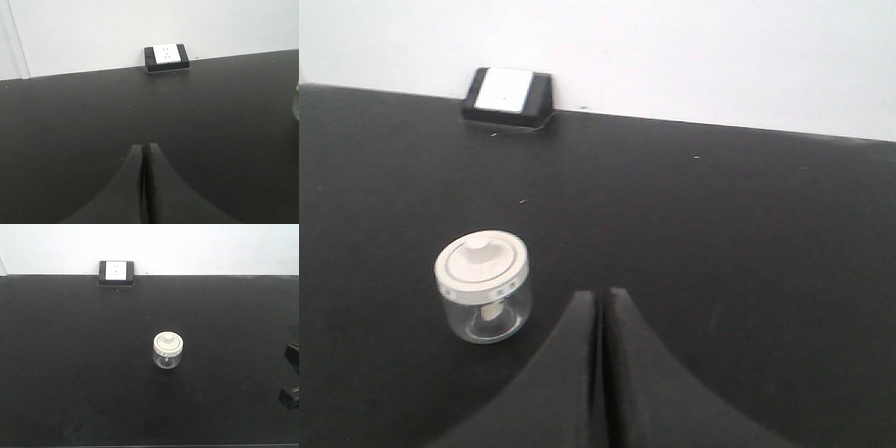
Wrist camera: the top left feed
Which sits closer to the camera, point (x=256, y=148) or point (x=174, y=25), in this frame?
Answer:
point (x=256, y=148)
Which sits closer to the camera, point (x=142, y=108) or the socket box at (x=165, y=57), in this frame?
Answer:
point (x=142, y=108)
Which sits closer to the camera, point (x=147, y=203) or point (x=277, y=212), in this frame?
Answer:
point (x=147, y=203)
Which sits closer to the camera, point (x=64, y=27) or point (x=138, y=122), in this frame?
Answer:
point (x=138, y=122)
